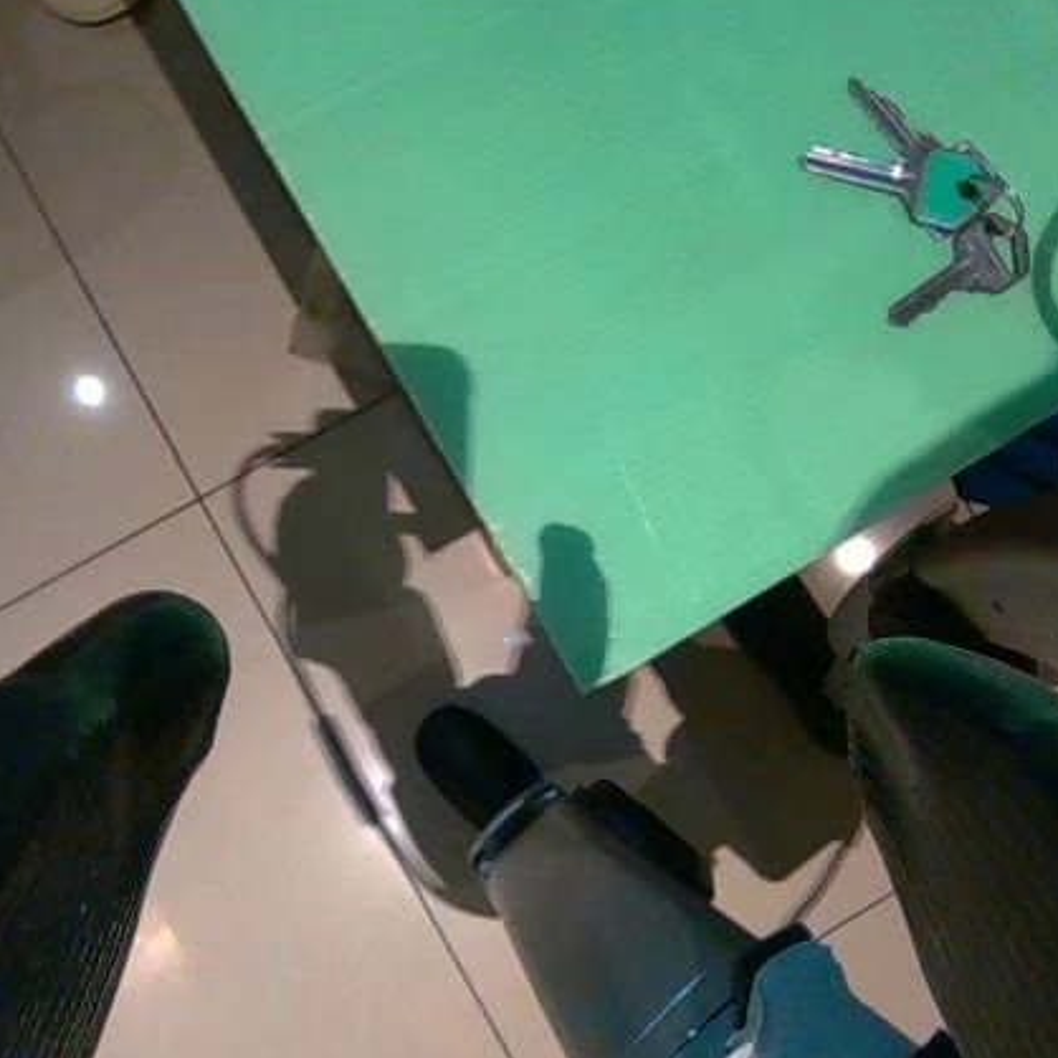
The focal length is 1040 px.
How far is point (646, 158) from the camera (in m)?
0.274
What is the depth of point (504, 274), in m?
0.275
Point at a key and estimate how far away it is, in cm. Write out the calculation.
Pixel: (975, 272)
Endpoints: (901, 299), (1026, 237)
Size in pixels = √((1026 − 901)² + (299 − 237)²) = 140 px
True size ≈ 3.8 cm
Depth = focal length × true size ÷ size in pixels = 1040 × 3.8 ÷ 140 = 28.2 cm
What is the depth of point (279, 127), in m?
0.282
